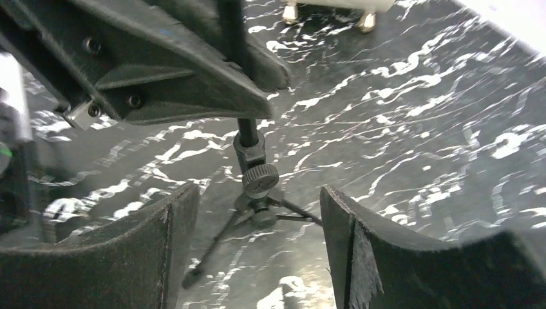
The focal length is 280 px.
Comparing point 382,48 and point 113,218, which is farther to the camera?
point 382,48

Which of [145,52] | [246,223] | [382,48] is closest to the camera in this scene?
[145,52]

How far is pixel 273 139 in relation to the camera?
1.171 feet

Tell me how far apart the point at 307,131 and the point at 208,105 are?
0.805 feet

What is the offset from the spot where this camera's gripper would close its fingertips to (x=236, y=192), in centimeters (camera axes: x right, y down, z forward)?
(-3.5, 2.3, 17.3)

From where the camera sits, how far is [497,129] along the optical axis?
0.357 metres

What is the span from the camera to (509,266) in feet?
0.121

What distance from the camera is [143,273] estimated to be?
84 millimetres

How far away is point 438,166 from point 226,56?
31.5 cm

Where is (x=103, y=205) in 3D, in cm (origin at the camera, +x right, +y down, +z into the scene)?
(-19.5, 5.5, 31.8)

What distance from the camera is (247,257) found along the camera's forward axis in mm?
287

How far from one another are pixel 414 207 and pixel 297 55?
0.898 ft

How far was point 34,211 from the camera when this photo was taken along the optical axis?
31.6 centimetres

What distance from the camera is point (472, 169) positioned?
330 mm

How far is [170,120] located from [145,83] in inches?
0.83

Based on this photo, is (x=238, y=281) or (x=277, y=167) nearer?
(x=238, y=281)

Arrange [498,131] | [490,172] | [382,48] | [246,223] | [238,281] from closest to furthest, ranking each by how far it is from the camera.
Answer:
1. [238,281]
2. [246,223]
3. [490,172]
4. [498,131]
5. [382,48]

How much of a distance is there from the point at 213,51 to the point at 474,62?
0.462 metres

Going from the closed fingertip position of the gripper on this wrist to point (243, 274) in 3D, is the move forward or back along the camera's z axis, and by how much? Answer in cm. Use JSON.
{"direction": "forward", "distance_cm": 13.0}

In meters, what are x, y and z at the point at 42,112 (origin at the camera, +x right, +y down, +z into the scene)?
(-0.326, -0.062, 0.388)

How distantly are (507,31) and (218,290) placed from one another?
0.576m

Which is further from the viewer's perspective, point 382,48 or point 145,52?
point 382,48

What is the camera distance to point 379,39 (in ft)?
1.464

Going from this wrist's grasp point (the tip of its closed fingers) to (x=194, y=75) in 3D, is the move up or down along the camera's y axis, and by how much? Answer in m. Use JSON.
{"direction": "up", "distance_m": 0.051}

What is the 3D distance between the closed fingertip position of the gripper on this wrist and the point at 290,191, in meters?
0.176

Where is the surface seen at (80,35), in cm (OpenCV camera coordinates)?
(-7.8, -4.9, 11.2)

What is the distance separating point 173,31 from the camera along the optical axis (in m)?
0.103
